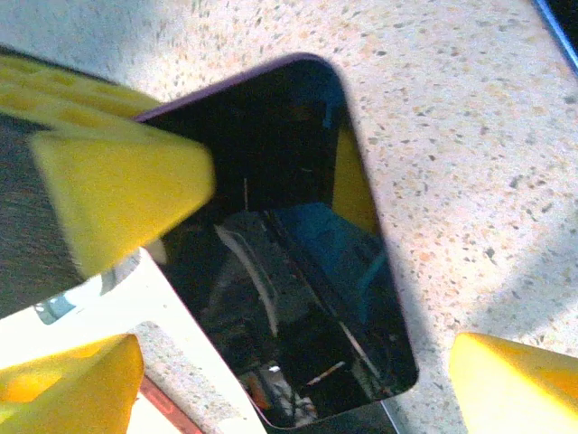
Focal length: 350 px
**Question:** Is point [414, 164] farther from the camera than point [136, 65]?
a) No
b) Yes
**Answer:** a

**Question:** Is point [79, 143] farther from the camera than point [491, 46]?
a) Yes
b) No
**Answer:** b

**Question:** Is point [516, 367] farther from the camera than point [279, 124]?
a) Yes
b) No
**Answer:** b

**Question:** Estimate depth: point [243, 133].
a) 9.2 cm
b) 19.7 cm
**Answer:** a

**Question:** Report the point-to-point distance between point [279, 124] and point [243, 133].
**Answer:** 1.0 cm

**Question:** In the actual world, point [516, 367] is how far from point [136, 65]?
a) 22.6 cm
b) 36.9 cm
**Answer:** a

